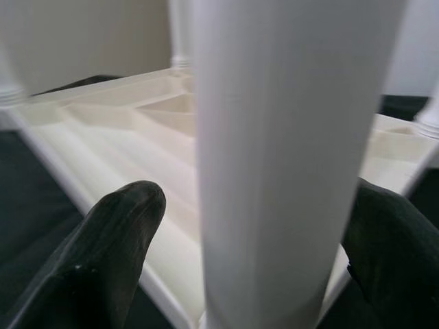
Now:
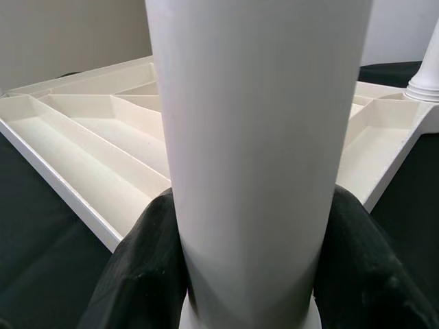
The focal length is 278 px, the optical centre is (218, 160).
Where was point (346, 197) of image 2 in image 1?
on the gripper
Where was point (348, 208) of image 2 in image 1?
on the gripper
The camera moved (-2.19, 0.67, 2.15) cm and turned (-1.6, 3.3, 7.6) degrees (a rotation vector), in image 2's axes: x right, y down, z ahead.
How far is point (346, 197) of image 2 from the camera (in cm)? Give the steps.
Same point in image 1: it moves with the camera, so can't triangulate
Estimated depth ≈ 7.1 cm
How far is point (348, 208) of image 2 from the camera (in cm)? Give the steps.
Same point in image 1: it moves with the camera, so can't triangulate
Estimated depth ≈ 6.7 cm
